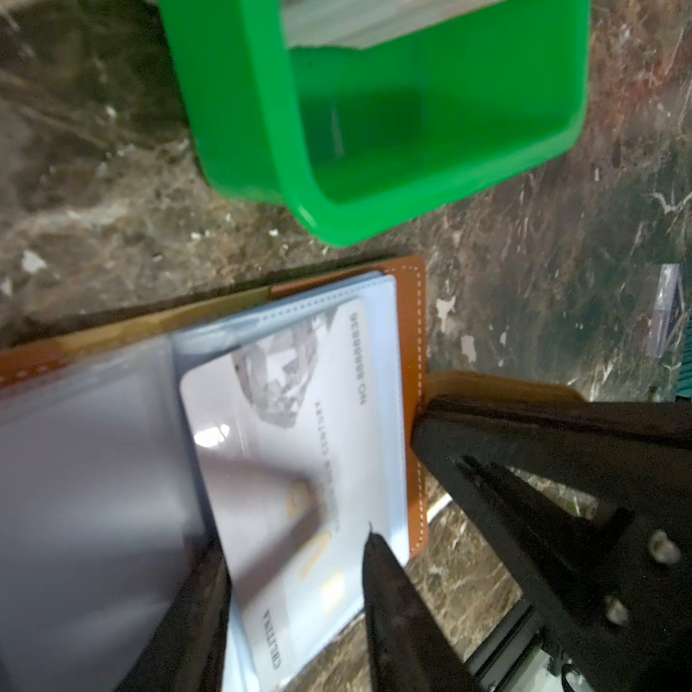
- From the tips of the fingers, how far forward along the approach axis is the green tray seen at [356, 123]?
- The green tray: 55 millimeters.
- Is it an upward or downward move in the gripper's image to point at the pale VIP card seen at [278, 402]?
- Up, in the camera frame.
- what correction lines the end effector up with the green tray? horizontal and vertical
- Approximately 19 millimeters right and 88 millimeters up.
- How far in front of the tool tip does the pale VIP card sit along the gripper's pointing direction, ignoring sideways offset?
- The pale VIP card is 14 millimeters ahead.
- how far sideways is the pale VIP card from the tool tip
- It comes to 2 millimeters left.
